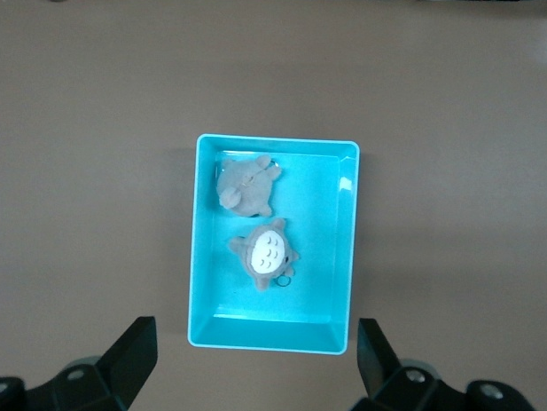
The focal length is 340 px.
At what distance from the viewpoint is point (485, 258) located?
601 mm

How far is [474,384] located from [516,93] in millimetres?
669

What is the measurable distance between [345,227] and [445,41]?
0.377 m

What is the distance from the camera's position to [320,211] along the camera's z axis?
611mm

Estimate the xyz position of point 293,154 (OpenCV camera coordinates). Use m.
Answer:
(0.035, -0.091, 0.609)

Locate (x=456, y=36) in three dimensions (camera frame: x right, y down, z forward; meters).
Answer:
(0.322, -0.297, 0.597)

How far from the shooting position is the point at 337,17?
601 mm

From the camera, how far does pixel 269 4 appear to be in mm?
603

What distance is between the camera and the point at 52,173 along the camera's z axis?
0.615m

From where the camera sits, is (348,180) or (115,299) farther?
(115,299)

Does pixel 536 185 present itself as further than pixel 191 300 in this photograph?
Yes

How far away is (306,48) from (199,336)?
0.519 meters

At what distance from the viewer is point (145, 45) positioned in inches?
23.97

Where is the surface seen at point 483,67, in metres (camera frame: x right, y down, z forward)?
(0.371, -0.244, 0.597)

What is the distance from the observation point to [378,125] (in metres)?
0.603

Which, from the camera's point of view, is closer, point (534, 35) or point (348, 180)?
point (348, 180)

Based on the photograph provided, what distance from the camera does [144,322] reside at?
14.5 cm

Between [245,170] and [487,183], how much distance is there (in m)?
0.427

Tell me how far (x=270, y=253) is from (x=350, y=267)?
0.125 metres

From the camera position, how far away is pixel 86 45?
24.04 inches

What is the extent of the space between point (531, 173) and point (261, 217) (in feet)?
1.596
